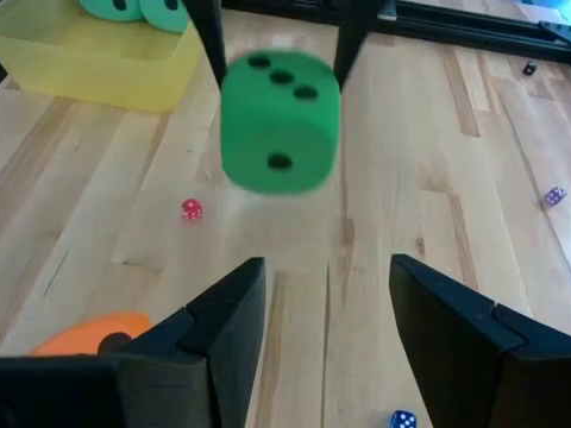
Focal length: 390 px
- Looking down from my wrist, is the green die @ (281, 90) off to my left?
- yes
- How big is the gap between the gripper tips and the yellow bin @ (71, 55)? Round it. Don't use digits.
- thirty-seven centimetres
- Per the end effector's camera, does it need to go up or down to point at the green die @ (281, 90)?
- up
- how far till the fingertips are even with the green die @ (281, 90)
Round it. Don't use digits.
- sixteen centimetres
